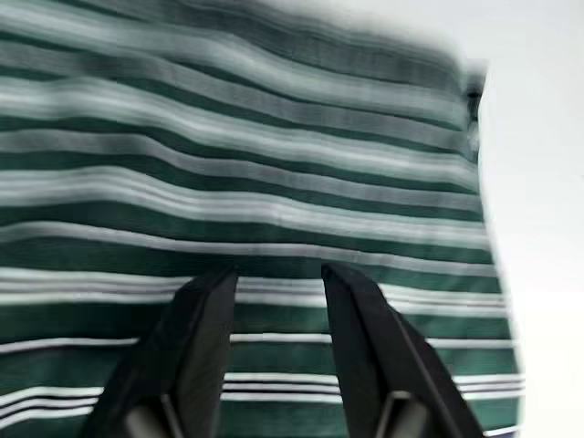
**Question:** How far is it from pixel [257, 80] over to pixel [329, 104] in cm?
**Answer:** About 4.0 cm

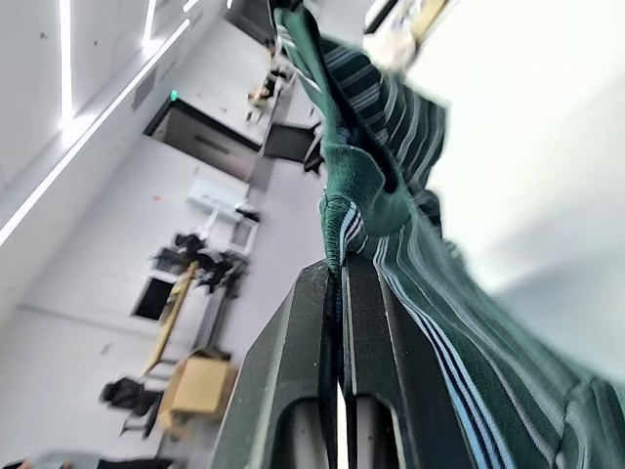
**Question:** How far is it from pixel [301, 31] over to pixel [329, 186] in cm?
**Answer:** About 8.5 cm

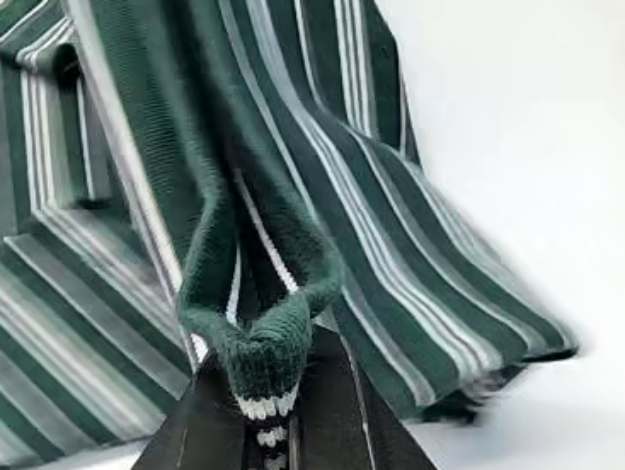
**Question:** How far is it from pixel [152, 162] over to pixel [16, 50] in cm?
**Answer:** About 19.4 cm

